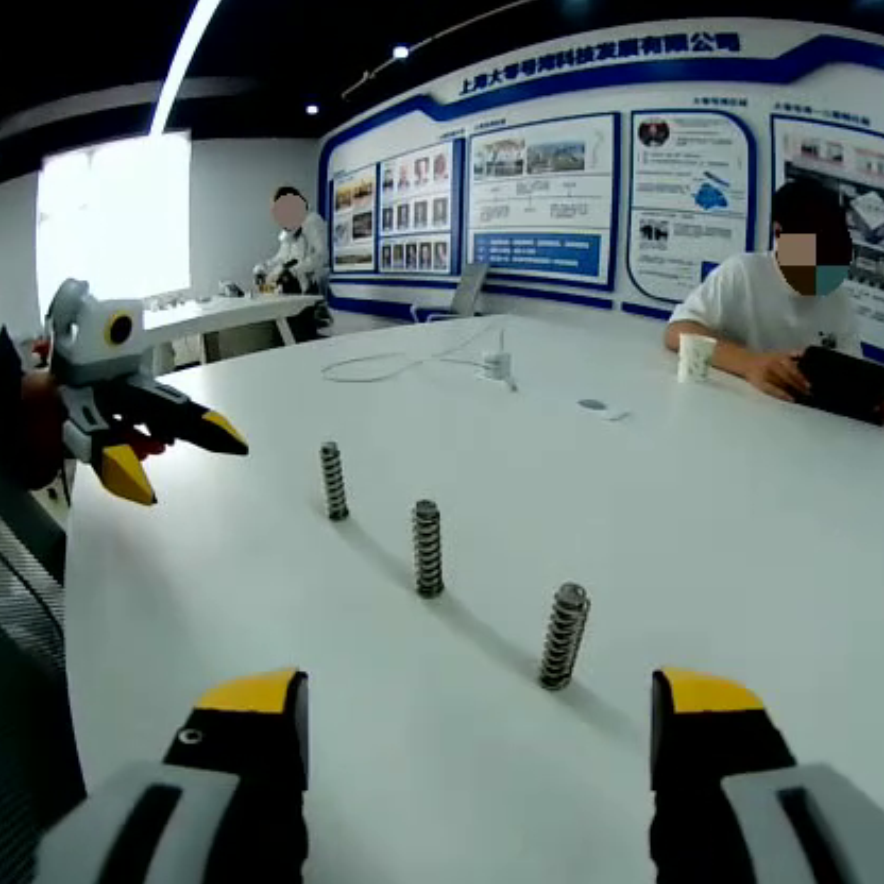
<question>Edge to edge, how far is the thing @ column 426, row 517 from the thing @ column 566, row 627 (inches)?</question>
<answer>3.1 inches</answer>
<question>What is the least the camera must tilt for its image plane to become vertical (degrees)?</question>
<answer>24°</answer>
